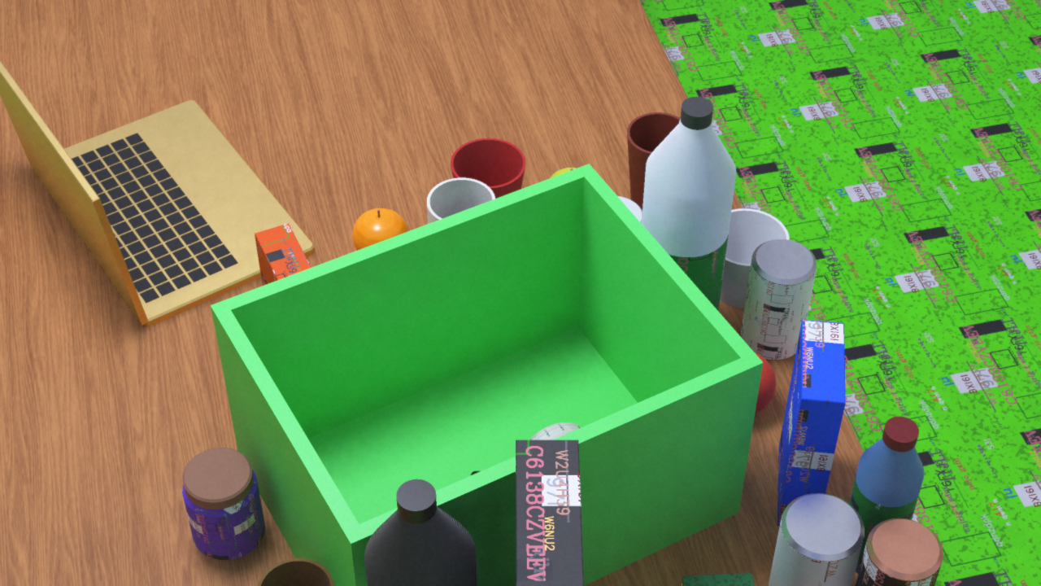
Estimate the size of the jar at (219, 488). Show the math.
True size ≈ 10.9 cm
Opposite edges: (210, 448), (236, 558)
Size in the image = √((236 - 210)² + (558 - 448)²) = 113 px
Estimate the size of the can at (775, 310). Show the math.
True size ≈ 13.2 cm
Opposite edges: (766, 359), (788, 240)
Size in the image = √((788 - 766)² + (359 - 240)²) = 121 px
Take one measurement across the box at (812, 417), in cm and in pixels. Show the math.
True size ≈ 17.0 cm
Opposite edges: (799, 496), (830, 322)
Size in the image = √((830 - 799)² + (496 - 322)²) = 177 px
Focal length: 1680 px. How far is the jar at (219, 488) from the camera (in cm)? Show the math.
Depth = focal length · true size / size in the image = 1680 · 10.9 / 113 = 162.1 cm
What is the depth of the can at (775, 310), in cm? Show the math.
Depth = focal length · true size / size in the image = 1680 · 13.2 / 121 = 183.3 cm
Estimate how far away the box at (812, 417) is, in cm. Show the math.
Depth = focal length · true size / size in the image = 1680 · 17.0 / 177 = 161.4 cm
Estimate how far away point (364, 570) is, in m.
1.377
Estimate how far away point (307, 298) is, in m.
1.560
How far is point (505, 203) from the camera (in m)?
1.619
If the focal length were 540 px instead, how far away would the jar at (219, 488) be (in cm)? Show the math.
Depth = focal length · true size / size in the image = 540 · 10.9 / 113 = 52.1 cm
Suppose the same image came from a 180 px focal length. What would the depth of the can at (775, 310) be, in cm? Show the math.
Depth = focal length · true size / size in the image = 180 · 13.2 / 121 = 19.6 cm
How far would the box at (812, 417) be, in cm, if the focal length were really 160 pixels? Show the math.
Depth = focal length · true size / size in the image = 160 · 17.0 / 177 = 15.4 cm
